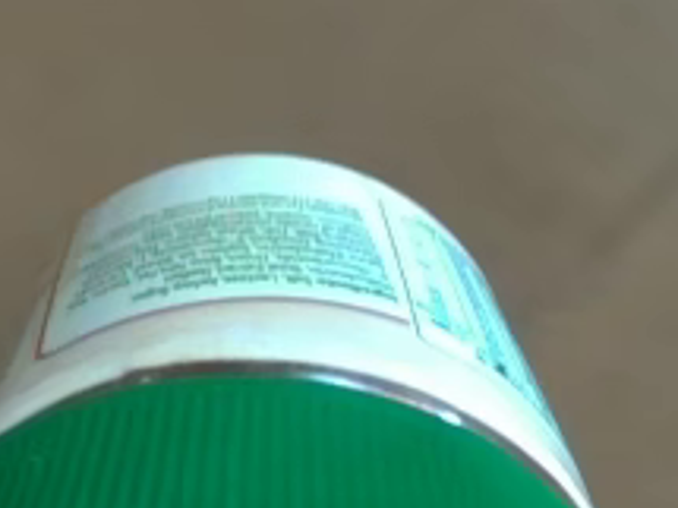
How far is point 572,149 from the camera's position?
18.7cm

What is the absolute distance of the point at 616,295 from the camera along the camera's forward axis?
7.60 inches

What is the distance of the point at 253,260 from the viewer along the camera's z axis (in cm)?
9.2

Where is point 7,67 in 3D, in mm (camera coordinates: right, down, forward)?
(-77, -43, 231)

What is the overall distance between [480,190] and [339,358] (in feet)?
0.394

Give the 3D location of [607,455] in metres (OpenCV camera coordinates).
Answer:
(0.052, 0.039, 0.205)

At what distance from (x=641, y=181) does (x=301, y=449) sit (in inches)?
5.07

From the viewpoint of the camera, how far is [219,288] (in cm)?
8.8

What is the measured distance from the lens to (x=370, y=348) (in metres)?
0.083

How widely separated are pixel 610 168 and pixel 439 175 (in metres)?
0.032

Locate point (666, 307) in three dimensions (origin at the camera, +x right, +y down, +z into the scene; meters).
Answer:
(0.059, 0.010, 0.190)

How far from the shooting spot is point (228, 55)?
208 mm

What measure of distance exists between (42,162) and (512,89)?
0.112 m

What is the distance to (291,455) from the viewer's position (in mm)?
70

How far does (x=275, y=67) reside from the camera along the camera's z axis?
0.204m

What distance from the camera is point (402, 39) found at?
7.57 inches

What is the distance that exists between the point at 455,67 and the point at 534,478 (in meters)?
0.120

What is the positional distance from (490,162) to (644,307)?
39mm
